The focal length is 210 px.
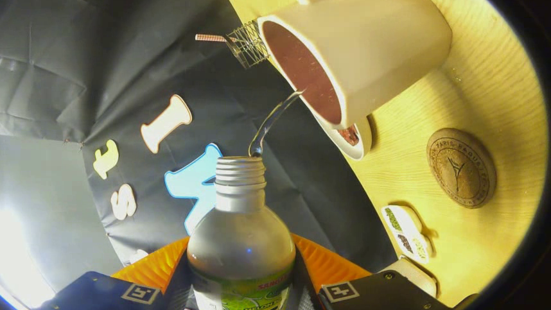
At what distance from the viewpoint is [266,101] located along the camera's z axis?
65.8 cm

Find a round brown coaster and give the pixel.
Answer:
(460, 167)

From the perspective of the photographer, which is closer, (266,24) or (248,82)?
(266,24)

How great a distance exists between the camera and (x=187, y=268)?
9.8 centimetres

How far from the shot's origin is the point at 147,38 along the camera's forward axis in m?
0.632

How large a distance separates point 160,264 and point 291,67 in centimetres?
14.8

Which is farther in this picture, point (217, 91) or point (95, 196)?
point (95, 196)

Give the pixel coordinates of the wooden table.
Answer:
[492,75]

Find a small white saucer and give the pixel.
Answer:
[361, 142]

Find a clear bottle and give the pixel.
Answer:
[241, 260]

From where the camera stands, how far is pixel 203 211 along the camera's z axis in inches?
26.29

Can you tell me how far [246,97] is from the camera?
0.678 m

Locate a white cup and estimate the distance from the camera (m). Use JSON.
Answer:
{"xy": [377, 49], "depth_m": 0.061}

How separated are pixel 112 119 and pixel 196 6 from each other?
804mm

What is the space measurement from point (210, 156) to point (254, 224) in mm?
620

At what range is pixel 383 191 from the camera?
33.3cm

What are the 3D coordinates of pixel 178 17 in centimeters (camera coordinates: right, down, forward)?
(-35.9, -64.2, 59.9)

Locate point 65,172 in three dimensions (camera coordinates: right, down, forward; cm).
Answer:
(-134.1, 14.3, 84.8)

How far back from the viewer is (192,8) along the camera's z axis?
58.5 cm

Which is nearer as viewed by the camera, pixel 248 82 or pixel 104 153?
pixel 248 82

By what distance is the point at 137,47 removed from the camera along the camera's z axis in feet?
2.124

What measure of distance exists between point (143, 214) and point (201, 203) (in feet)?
1.124
